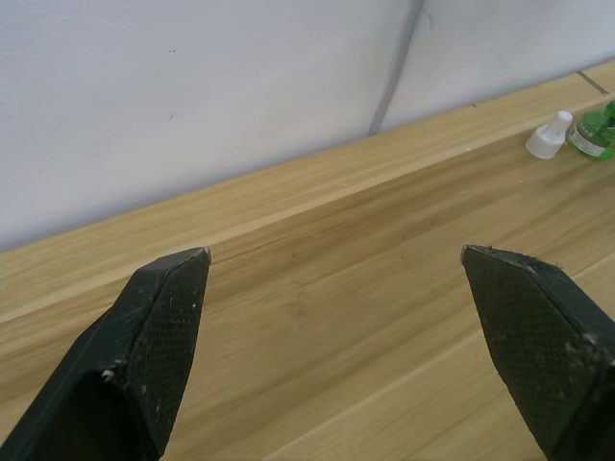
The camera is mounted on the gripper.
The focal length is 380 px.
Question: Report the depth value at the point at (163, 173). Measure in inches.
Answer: 11.2 inches.

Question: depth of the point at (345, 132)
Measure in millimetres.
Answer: 347 millimetres.

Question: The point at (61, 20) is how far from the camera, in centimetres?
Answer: 18.3 centimetres.

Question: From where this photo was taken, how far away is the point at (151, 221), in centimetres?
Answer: 28.3 centimetres.

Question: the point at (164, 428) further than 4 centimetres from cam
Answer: Yep.

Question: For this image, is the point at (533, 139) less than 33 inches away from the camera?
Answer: Yep.

